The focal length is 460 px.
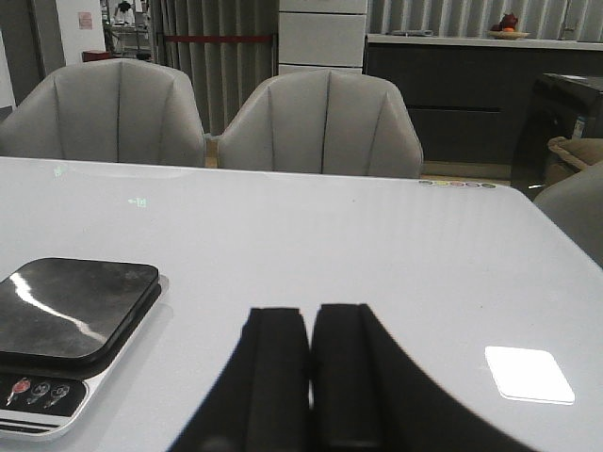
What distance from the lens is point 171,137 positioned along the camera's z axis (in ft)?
3.691

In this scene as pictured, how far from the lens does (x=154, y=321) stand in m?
0.444

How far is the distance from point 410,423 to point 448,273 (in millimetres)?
502

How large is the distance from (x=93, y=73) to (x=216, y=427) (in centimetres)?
127.8

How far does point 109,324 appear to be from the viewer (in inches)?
14.83

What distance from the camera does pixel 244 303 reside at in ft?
1.566

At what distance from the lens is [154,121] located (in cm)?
116.4

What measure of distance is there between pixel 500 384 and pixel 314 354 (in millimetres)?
341

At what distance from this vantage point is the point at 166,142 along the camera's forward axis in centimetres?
114.0

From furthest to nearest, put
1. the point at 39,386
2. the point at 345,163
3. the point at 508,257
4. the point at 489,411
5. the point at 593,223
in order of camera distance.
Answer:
the point at 345,163
the point at 593,223
the point at 508,257
the point at 489,411
the point at 39,386

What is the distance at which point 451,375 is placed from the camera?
392 millimetres

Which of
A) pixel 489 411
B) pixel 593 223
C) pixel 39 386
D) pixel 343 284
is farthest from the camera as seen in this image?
pixel 593 223

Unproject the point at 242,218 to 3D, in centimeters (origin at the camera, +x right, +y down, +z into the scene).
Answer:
(-8.3, 0.6, 68.1)

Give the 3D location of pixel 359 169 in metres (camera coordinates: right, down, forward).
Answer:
(0.150, -0.113, 1.142)

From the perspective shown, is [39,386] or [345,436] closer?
[345,436]

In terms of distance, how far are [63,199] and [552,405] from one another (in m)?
0.696

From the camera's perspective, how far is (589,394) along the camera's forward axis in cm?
37.5

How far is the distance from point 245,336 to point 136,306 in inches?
12.87

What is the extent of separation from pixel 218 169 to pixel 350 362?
0.817m

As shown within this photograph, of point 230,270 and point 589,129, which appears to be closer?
point 230,270

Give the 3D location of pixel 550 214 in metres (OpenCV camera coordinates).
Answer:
(0.400, -0.001, 0.743)

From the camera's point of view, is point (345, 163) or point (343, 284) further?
point (345, 163)

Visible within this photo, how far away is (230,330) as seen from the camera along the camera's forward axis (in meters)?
0.435
